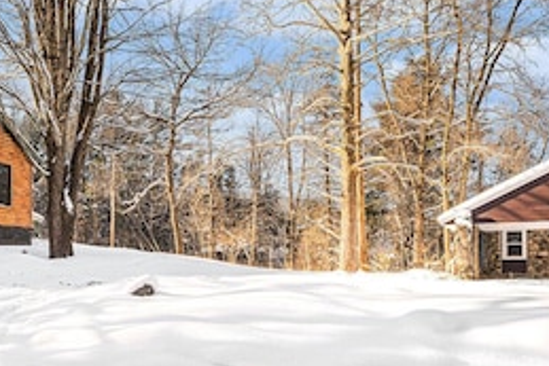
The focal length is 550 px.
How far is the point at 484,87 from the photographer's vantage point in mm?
22721

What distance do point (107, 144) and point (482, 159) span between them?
16632mm

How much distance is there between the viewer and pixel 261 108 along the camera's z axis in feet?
71.3

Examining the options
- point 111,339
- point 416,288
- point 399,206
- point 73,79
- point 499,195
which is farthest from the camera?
point 399,206

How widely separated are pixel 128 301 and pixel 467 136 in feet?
58.9

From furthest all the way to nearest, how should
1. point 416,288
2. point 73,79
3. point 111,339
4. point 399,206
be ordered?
point 399,206 > point 73,79 > point 416,288 > point 111,339

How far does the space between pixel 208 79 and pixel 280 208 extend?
21459 mm

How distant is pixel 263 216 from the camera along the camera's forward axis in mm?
37997

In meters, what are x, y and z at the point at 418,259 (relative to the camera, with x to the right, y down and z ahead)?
(5.33, 3.21, 24.01)

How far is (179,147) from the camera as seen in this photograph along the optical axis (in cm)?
2746

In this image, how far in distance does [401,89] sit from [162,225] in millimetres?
17711

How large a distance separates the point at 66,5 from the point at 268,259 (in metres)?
26.9

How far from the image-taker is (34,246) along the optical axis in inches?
723

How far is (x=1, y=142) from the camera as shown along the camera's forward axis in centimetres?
1890

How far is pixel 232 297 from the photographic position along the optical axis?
656 centimetres

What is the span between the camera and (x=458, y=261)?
20389mm

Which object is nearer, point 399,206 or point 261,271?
point 261,271

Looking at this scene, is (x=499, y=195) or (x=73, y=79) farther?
(x=499, y=195)

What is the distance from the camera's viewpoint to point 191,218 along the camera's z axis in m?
34.7

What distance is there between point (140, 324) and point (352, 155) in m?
10.5

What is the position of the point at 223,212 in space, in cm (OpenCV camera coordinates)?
(-344, 197, 3553)

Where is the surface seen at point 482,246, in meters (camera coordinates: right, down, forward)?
(6.80, 2.43, 21.72)

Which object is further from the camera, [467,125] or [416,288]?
[467,125]
